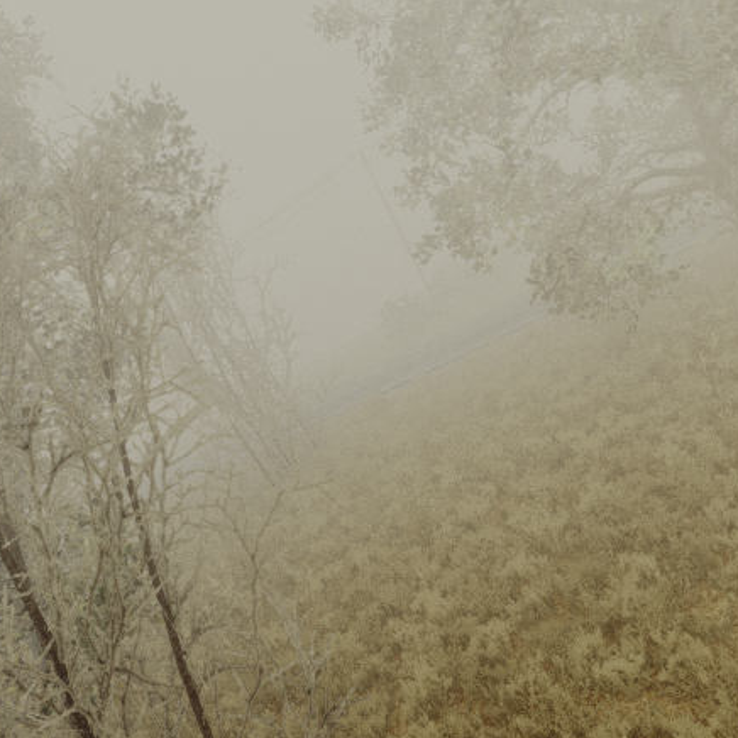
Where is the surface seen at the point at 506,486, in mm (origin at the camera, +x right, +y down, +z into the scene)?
(2538, 2184, 10237)

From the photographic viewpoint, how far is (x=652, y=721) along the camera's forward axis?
5057 millimetres

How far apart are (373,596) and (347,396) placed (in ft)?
53.4

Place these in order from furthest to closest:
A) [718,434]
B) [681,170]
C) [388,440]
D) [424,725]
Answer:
[388,440] → [681,170] → [718,434] → [424,725]

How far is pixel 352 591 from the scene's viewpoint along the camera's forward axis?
8833 mm

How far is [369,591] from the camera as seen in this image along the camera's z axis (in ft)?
28.9

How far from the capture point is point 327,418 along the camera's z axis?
2339cm

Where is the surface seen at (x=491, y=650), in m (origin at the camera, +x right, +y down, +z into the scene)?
(1.47, 3.40, 6.67)

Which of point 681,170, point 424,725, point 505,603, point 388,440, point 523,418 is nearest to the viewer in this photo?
point 424,725

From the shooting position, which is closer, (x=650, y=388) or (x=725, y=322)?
(x=650, y=388)

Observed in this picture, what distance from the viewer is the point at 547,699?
18.0ft

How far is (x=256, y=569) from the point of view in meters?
4.72

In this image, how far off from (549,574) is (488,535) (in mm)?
1165

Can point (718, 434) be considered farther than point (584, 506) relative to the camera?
Yes

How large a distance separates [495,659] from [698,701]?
2369mm

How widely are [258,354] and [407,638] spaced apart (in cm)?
1169

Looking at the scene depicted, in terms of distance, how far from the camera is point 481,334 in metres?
23.3

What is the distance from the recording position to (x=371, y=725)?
6276mm

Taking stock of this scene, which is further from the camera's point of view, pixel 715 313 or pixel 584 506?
pixel 715 313

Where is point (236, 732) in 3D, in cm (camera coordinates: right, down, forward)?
(-186, 505, 751)

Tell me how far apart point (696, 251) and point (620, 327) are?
25.6 ft

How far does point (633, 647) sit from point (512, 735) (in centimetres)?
153

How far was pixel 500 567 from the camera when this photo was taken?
8039 millimetres
